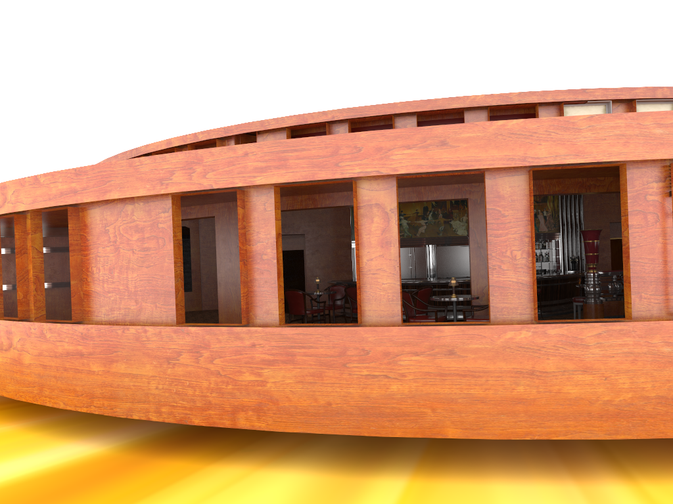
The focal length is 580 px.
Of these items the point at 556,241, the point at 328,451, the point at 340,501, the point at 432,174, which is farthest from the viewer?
the point at 556,241

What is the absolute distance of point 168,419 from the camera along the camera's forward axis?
6.43 meters

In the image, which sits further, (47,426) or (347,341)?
(47,426)

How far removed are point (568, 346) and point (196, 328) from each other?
3.74 m

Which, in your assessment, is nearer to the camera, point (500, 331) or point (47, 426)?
point (500, 331)

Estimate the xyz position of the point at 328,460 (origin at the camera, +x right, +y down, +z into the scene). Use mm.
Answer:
(-82, 2169, 6301)

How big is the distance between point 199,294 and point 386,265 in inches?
438

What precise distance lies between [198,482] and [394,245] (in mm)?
3067

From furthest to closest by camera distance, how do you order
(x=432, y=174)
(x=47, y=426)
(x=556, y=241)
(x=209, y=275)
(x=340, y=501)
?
1. (x=556, y=241)
2. (x=209, y=275)
3. (x=47, y=426)
4. (x=432, y=174)
5. (x=340, y=501)

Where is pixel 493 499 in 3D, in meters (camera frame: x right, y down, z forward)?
(1.38, 2.11, 5.14)

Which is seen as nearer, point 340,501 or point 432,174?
point 340,501

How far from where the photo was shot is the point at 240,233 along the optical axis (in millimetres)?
6165

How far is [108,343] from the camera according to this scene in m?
6.80

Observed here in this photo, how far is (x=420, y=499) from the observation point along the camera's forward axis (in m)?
5.21

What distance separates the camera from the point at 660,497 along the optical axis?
5061 mm

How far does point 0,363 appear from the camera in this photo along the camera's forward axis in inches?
321

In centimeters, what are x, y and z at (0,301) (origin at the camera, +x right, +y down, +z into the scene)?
(-491, 61, 853)

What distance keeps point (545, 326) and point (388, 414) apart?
1.70 metres

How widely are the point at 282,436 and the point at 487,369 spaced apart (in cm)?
299

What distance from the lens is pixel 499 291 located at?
5.62 metres

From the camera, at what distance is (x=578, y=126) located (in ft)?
17.4

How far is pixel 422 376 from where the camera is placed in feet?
18.2

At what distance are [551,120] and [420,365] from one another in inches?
102
